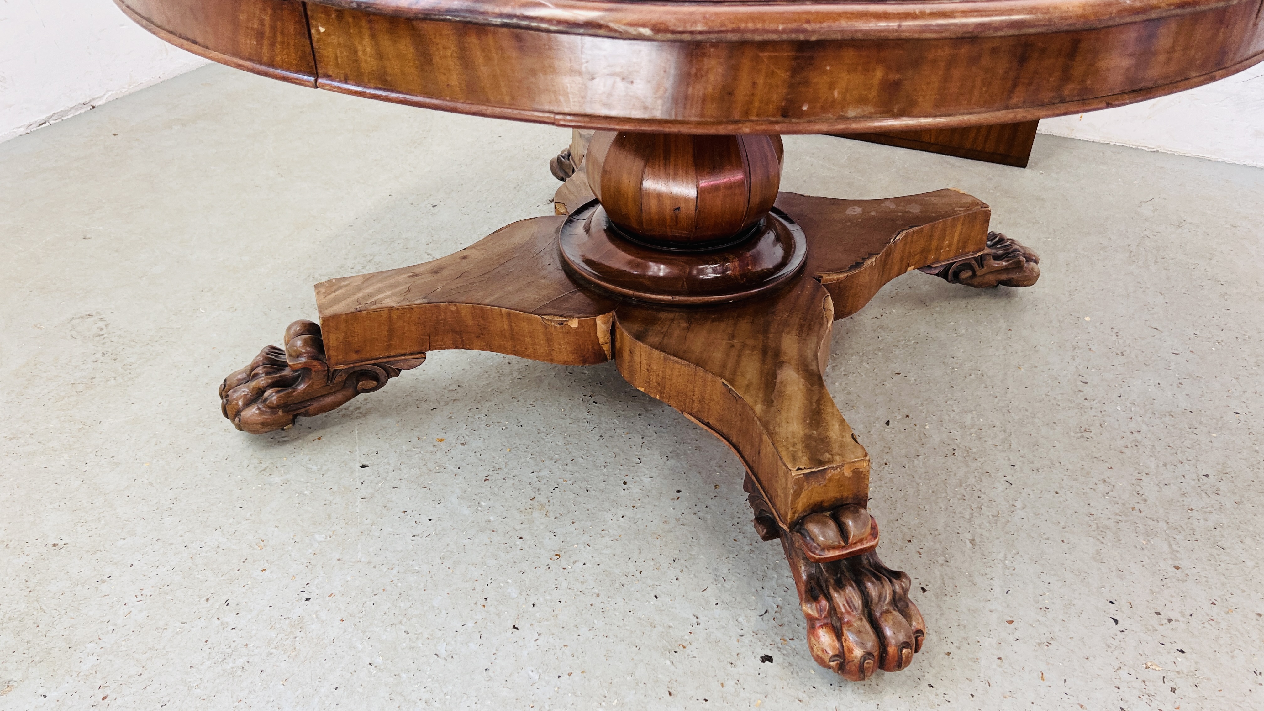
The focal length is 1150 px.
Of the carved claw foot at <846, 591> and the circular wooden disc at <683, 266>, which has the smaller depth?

carved claw foot

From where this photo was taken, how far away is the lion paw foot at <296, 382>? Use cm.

125.0

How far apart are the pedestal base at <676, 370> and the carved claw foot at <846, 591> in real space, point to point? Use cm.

26.5

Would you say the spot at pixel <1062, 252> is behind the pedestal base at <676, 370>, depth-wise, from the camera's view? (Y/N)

Y

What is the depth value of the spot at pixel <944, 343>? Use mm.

1421

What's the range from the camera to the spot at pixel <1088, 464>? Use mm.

1218

